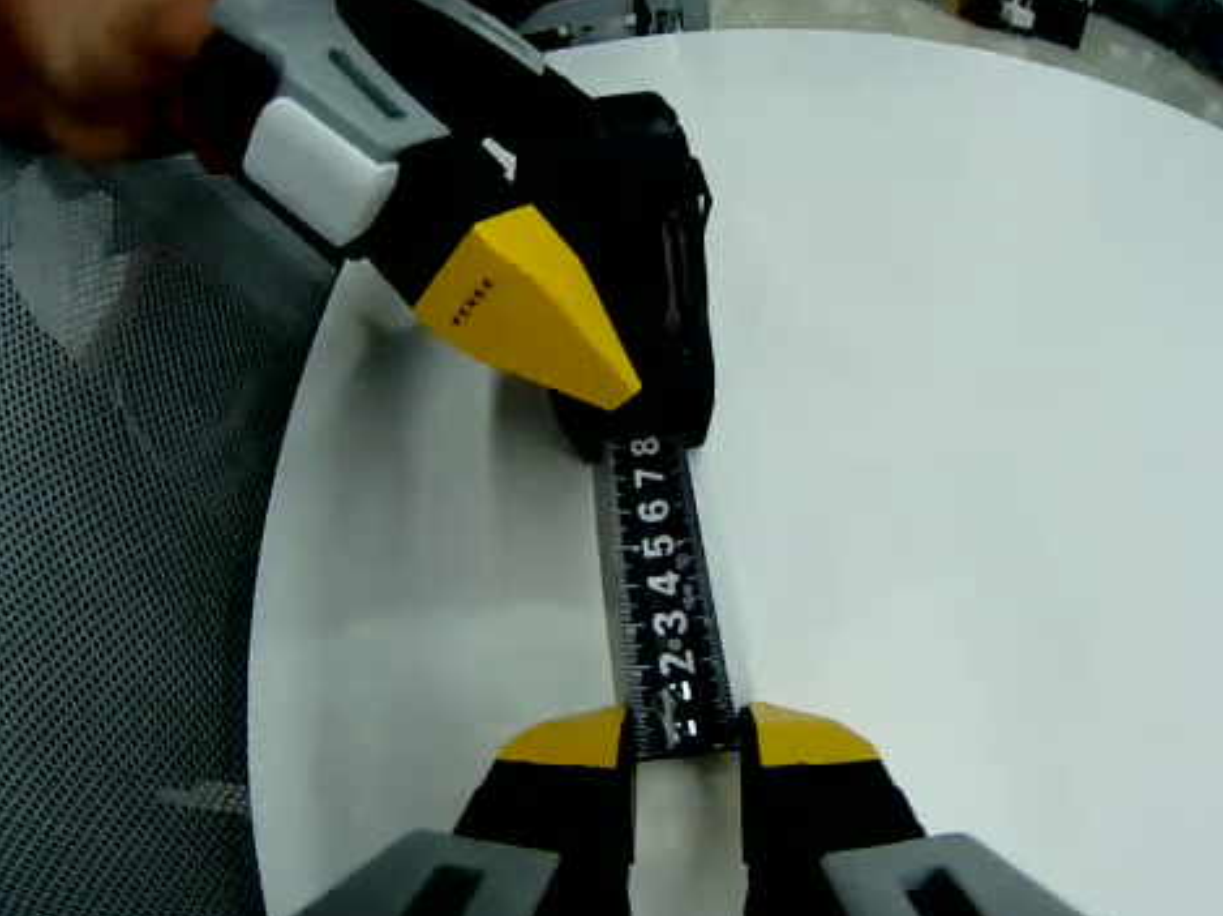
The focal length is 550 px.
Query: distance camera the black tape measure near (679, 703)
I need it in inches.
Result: 4.6in
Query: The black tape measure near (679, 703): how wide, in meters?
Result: 0.025m
